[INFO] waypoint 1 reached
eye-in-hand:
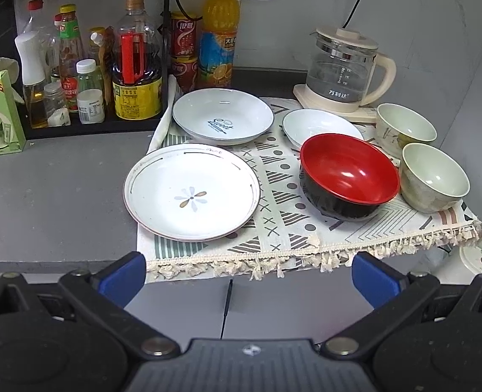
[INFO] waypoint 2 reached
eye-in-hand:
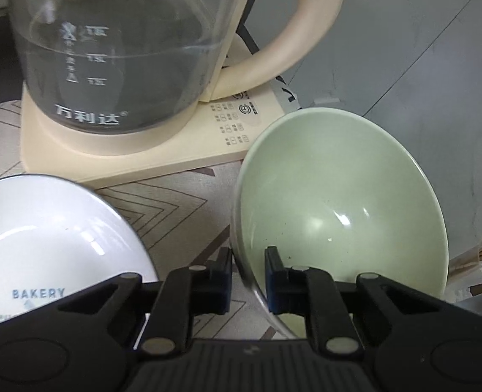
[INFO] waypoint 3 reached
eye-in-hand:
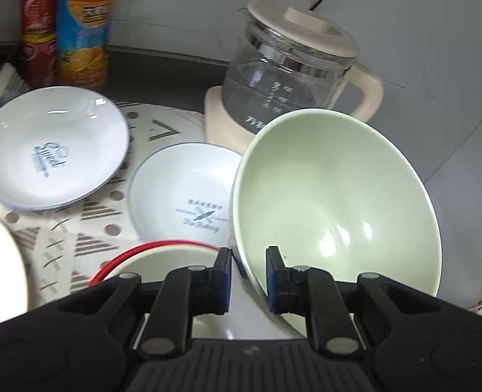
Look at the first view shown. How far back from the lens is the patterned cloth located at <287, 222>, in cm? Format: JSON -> {"answer_cm": 46.6}
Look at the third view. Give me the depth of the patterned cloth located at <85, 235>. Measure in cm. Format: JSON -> {"answer_cm": 30.4}
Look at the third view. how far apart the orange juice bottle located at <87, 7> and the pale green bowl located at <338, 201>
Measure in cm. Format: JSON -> {"answer_cm": 36.7}
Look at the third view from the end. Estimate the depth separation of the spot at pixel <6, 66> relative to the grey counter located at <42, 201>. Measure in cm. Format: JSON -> {"answer_cm": 7.5}
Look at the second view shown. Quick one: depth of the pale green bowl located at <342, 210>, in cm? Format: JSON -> {"answer_cm": 23.0}
